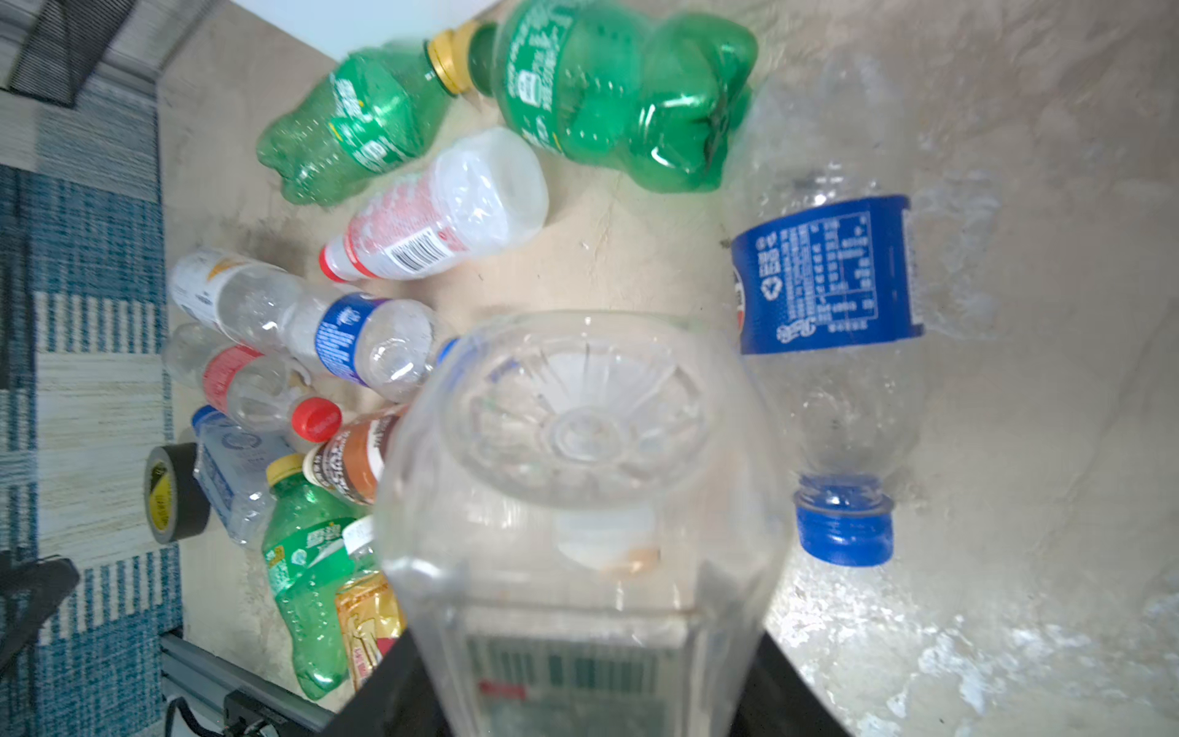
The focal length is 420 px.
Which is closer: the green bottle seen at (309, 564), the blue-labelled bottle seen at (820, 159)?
blue-labelled bottle

